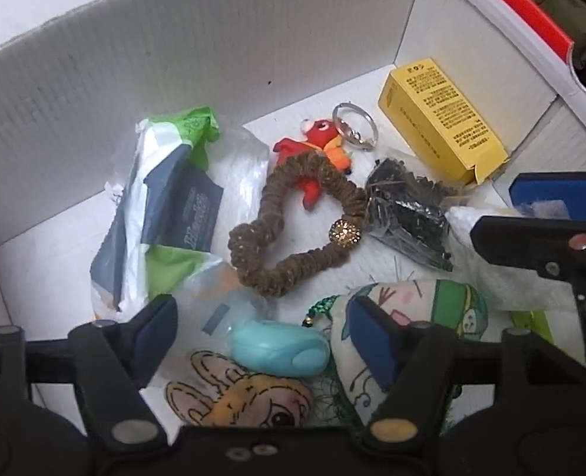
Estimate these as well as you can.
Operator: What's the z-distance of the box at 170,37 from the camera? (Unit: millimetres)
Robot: 161 mm
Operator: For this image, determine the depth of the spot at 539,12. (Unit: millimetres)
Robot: 149 mm
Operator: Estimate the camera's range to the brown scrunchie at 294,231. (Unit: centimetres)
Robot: 21.6 cm
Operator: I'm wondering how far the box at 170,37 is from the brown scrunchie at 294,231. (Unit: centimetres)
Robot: 10.8 cm
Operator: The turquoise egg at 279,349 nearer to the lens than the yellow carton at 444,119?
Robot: yes
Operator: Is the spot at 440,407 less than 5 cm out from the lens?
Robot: no
